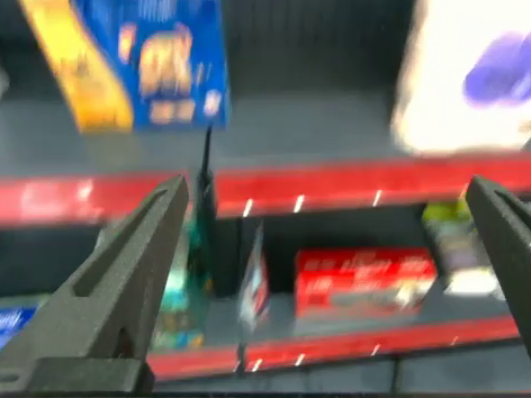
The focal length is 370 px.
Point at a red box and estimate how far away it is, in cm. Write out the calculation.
Position in the image: (353, 281)
Endpoints: (296, 282), (432, 282)
Apparent span = 432 - 296 = 136 px
True span ~ 23.7 cm
Distance from the camera = focal length * true span / apparent span = 370 * 23.7 / 136 = 64.5 cm
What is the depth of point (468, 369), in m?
1.037
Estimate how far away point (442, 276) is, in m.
0.763
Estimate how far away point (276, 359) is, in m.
0.657
